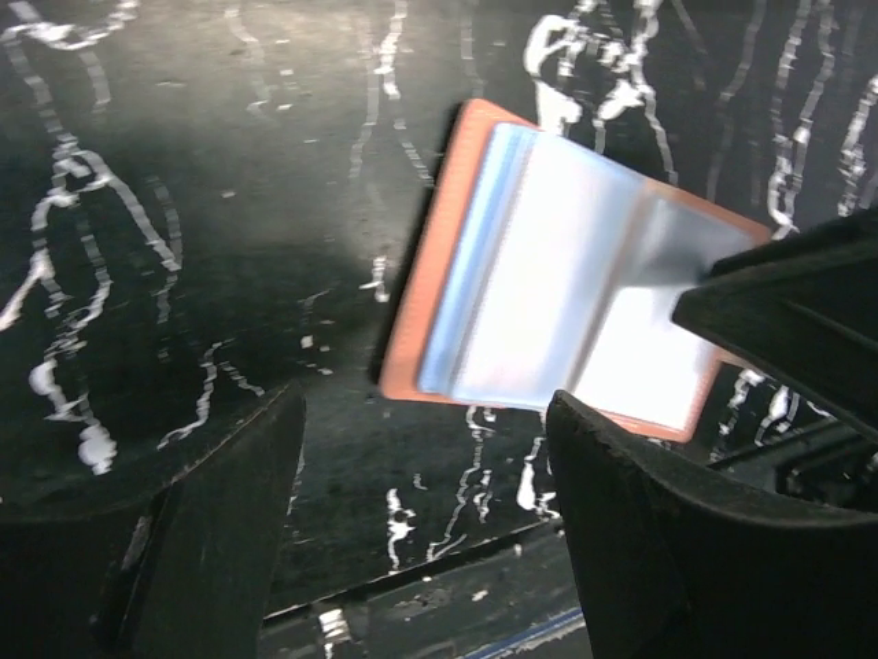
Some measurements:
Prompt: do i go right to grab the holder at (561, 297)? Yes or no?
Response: yes

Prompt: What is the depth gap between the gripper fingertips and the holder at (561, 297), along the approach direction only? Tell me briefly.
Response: 5.8 cm or so.

